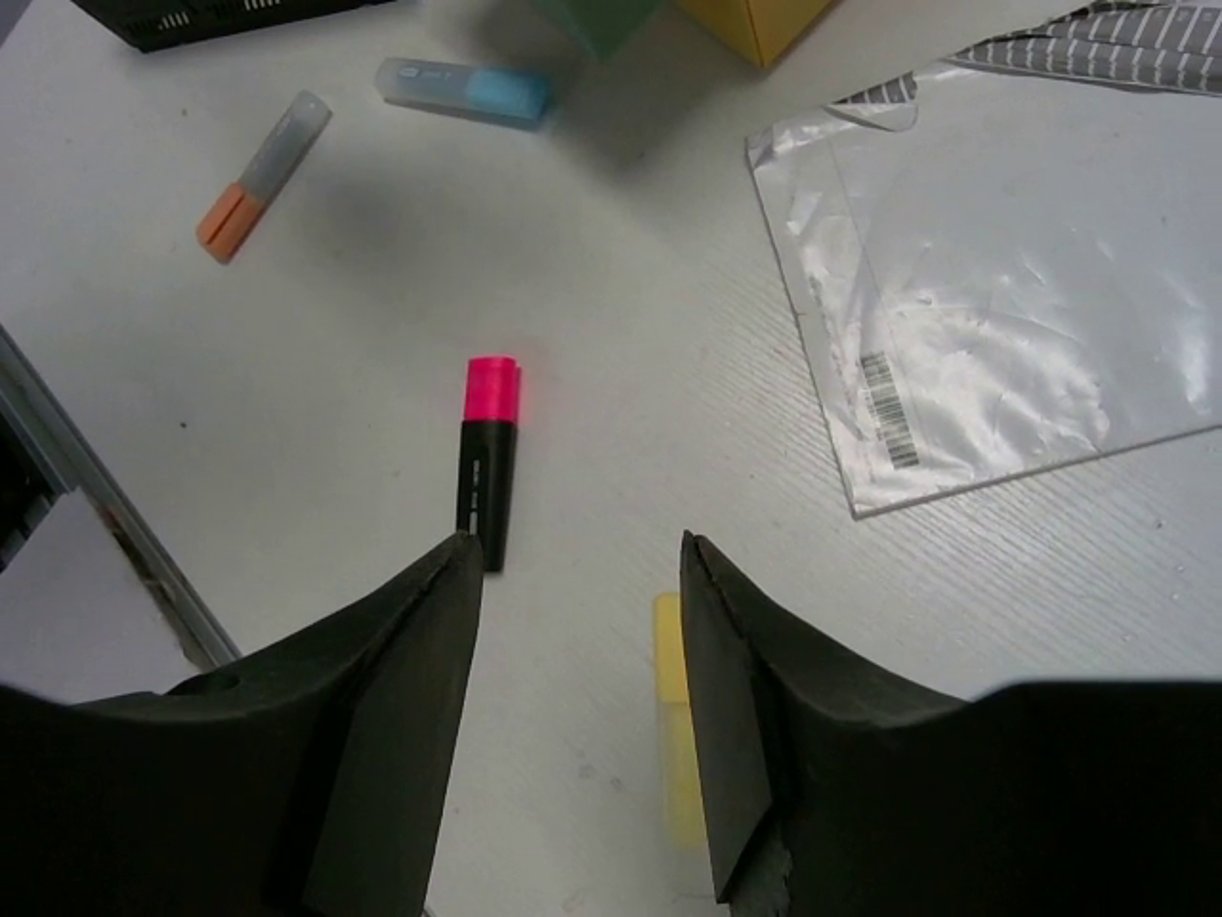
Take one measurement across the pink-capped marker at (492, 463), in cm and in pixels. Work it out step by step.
Real size ~ 2.5 cm
Opposite edges: (460, 460), (512, 465)
Size in the image = sqrt((512 - 460)**2 + (465 - 460)**2) = 52 px
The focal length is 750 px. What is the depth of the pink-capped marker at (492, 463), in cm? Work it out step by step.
Distance = focal length * real size / size in the image = 750 * 2.5 / 52 = 36.1 cm
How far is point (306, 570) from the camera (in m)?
0.405
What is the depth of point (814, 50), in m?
0.354
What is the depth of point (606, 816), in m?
0.322
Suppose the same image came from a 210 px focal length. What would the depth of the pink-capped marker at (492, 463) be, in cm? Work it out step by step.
Distance = focal length * real size / size in the image = 210 * 2.5 / 52 = 10.1 cm
